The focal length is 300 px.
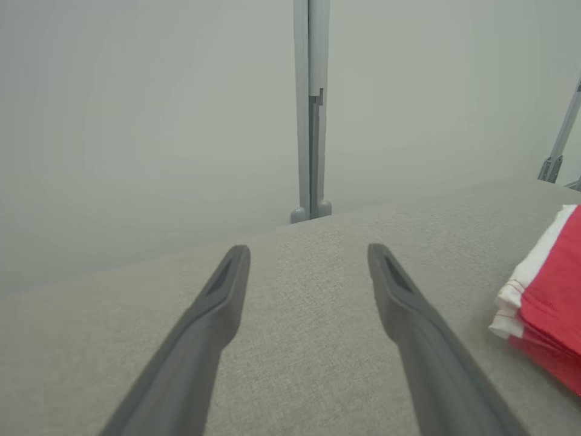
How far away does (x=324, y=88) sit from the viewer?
63.6 centimetres

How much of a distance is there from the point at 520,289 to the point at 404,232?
17.4 cm

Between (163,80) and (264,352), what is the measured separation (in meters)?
0.486

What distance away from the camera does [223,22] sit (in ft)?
1.689

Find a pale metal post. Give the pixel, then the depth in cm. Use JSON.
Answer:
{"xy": [309, 121], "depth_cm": 67.5}

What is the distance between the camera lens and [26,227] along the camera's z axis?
20.81 inches

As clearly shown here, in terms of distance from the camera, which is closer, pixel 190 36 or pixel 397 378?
pixel 397 378

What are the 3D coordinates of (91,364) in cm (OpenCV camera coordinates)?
(-15.0, 11.0, 22.5)

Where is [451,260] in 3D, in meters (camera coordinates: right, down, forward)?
(0.172, 0.045, 0.304)

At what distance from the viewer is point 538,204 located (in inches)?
16.70

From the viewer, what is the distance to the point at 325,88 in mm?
638

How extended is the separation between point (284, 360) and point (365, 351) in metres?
0.060

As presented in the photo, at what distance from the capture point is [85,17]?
1.466ft

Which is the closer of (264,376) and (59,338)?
(264,376)

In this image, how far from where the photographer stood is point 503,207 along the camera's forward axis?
1.368ft

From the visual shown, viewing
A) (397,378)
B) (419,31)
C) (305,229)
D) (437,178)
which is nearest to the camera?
(397,378)

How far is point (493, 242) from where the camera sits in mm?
330

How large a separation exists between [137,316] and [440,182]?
2.900ft
